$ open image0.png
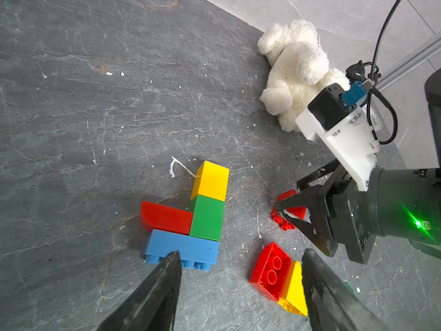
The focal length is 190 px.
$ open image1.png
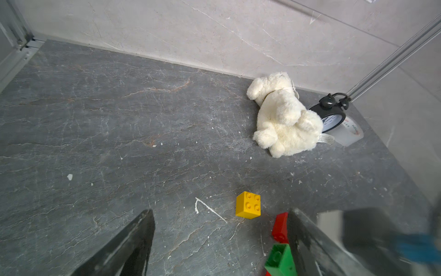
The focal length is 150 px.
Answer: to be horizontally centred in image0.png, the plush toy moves left.
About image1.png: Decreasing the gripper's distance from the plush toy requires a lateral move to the right.
